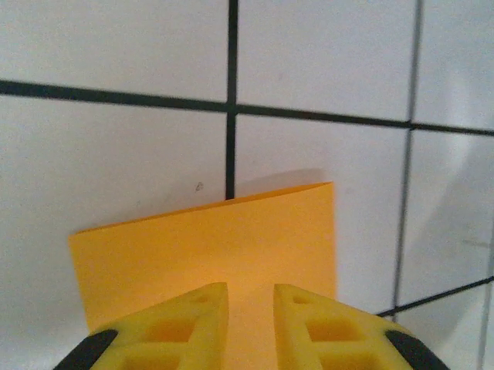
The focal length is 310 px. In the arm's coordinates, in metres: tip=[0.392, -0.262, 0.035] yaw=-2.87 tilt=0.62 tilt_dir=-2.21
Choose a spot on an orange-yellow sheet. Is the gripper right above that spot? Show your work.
Orange-yellow sheet: at (259, 240)
Spot straight below the gripper: (220, 273)
Offset right in the image ≈ 0.017 m
Offset up in the image ≈ 0.011 m
Image right, in the arm's axes = (cos(yaw), sin(yaw)) = (cos(-2.87), sin(-2.87)) = (-0.963, -0.268)
Image up, in the arm's axes = (-sin(yaw), cos(yaw)) = (0.268, -0.963)
Move = offset right * image right + offset up * image up = 0.017 * (-0.963, -0.268) + 0.011 * (0.268, -0.963) = (-0.013, -0.015) m
Target = tip + move = (0.392, -0.262) + (-0.013, -0.015) = (0.379, -0.277) m
Distance to move = sqrt((-0.013)^2 + (-0.015)^2) = 0.01985 m
Lined up (within 0.02 m)? 0.01985 < 0.02, so yes
